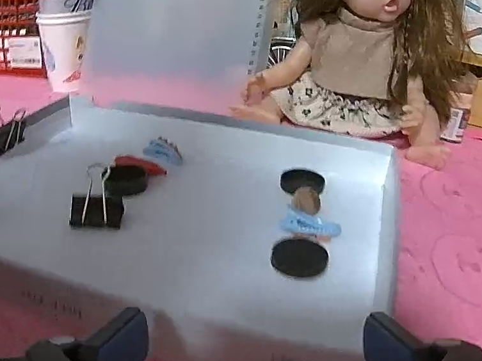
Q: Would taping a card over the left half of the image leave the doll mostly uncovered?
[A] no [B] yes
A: [B]
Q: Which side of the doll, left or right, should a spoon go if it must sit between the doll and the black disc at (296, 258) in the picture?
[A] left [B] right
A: [A]
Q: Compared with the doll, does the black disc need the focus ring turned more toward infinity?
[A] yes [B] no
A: [B]
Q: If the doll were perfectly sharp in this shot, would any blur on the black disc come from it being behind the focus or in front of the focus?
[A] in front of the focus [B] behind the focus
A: [A]
